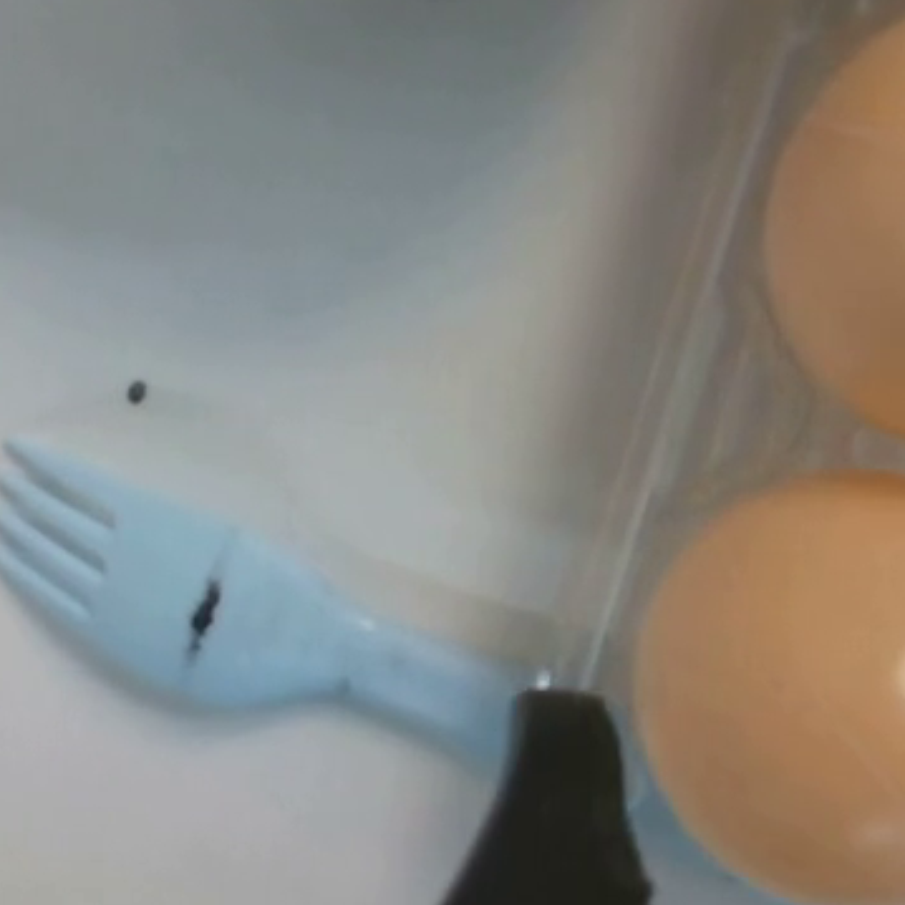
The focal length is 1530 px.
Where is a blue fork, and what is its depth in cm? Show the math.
Location: (177, 596)
Edge pixels: (208, 707), (277, 547)
Size in pixels = sqrt((277 - 208)**2 + (707 - 547)**2) = 174 px
Actual size ~ 2.5 cm
Depth = focal length * actual size / size in pixels = 1530 * 2.5 / 174 = 22.0 cm
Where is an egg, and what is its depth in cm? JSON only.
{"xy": [860, 671], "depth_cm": 14.6}
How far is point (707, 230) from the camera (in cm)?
19.4
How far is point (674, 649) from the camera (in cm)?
15.9
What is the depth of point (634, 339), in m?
0.198
